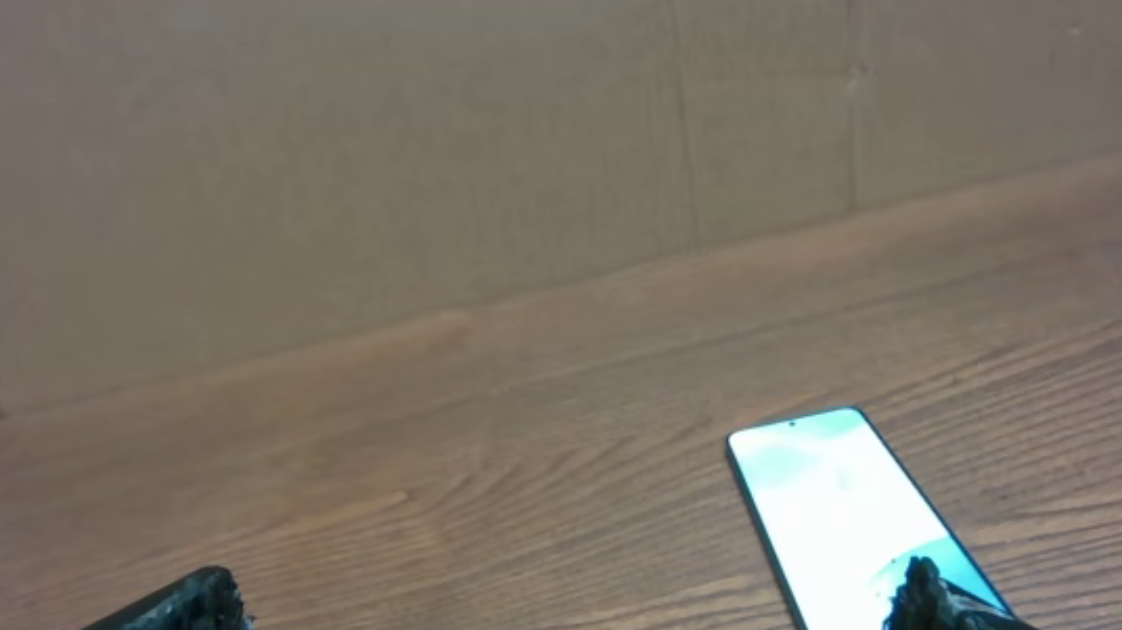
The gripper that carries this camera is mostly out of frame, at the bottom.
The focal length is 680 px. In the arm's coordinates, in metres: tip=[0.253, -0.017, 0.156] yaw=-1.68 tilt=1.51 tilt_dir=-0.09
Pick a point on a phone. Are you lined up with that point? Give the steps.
Phone: pixel (848, 520)
Where the gripper would land if lowered straight down: below the image
Gap right in the image ≈ 0.094 m
Gap up in the image ≈ 0.166 m
Image right, in the arm's axes = (cos(yaw), sin(yaw)) = (cos(-1.68), sin(-1.68)) = (-0.109, -0.994)
Image up, in the arm's axes = (-sin(yaw), cos(yaw)) = (0.994, -0.109)
Move = gap right × image right + gap up × image up = 0.094 × (-0.109, -0.994) + 0.166 × (0.994, -0.109) = (0.155, -0.112) m
New position = tip + move = (0.253, -0.017) + (0.155, -0.112) = (0.408, -0.129) m
Length of the move = √(0.155² + (-0.112)²) = 0.191 m
Lined up (within 0.02 m)? 0.191 ≥ 0.02, so no
